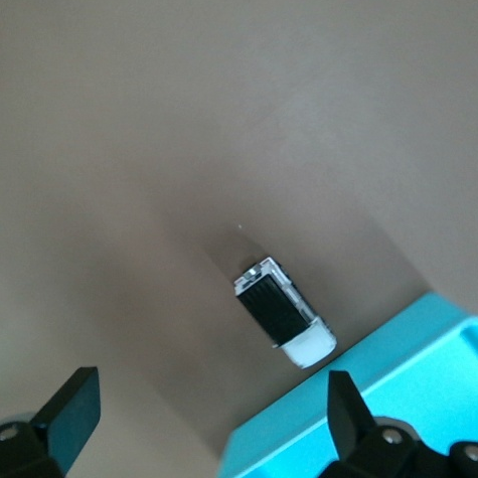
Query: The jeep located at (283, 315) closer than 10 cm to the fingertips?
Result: nope
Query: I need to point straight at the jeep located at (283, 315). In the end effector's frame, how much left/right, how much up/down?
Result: right by 5.3 cm; down by 4.3 cm
